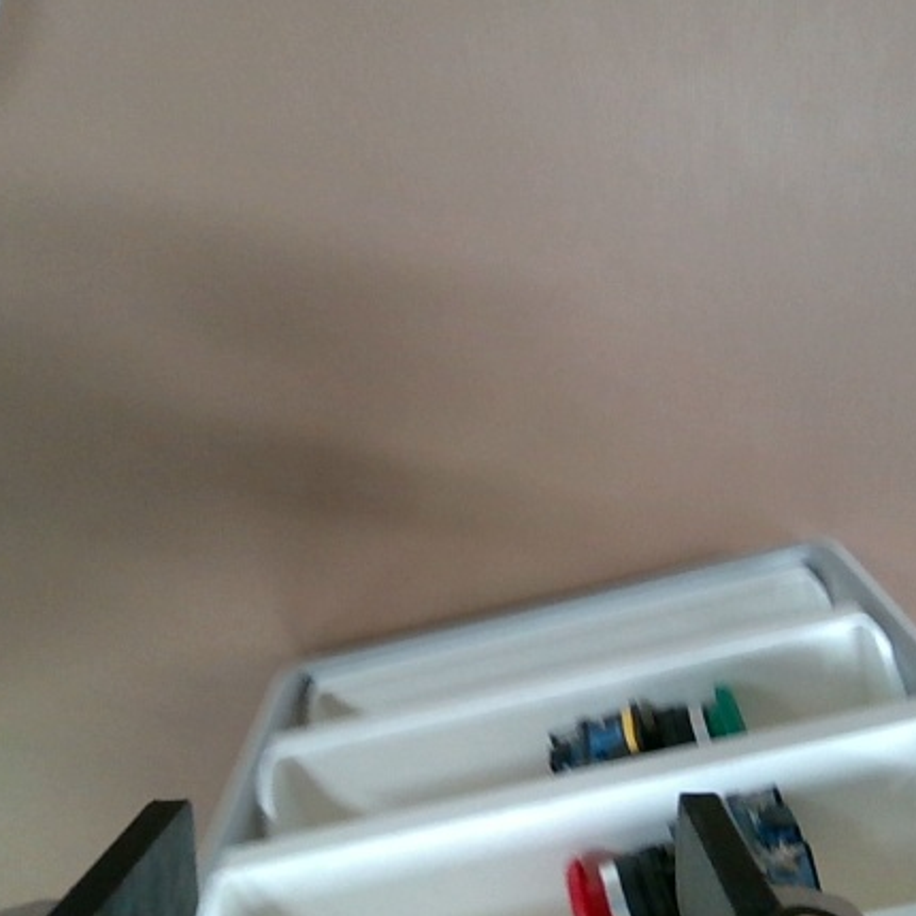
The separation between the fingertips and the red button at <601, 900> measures 4.9 inches.
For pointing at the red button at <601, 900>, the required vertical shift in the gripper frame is down.
